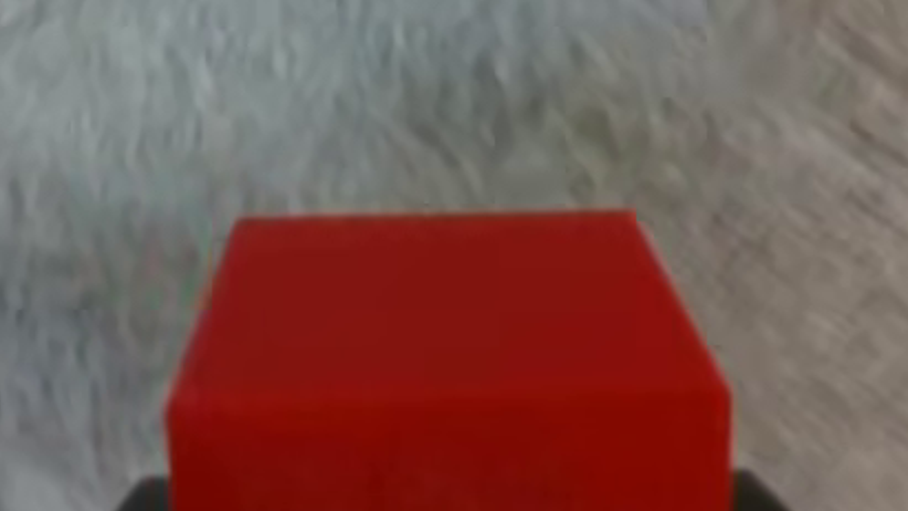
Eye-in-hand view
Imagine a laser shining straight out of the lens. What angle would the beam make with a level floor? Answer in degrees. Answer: 66°.
